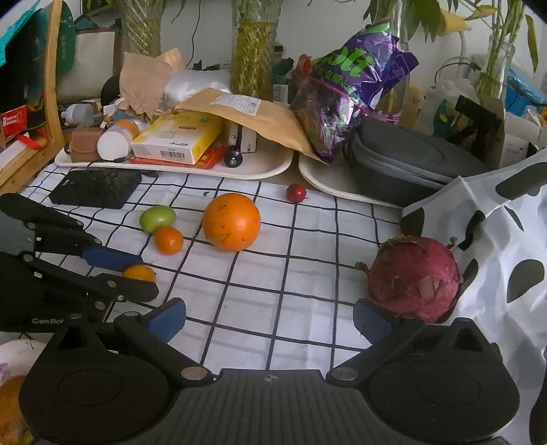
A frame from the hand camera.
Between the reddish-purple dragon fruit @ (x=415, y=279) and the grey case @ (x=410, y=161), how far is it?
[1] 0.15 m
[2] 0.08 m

1

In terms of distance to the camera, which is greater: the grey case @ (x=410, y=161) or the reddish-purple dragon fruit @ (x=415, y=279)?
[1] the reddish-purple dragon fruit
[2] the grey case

2

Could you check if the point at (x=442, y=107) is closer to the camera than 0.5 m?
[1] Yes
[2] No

1

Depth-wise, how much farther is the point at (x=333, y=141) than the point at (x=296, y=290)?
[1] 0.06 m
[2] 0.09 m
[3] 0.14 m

2

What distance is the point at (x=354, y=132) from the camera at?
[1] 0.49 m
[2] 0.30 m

2

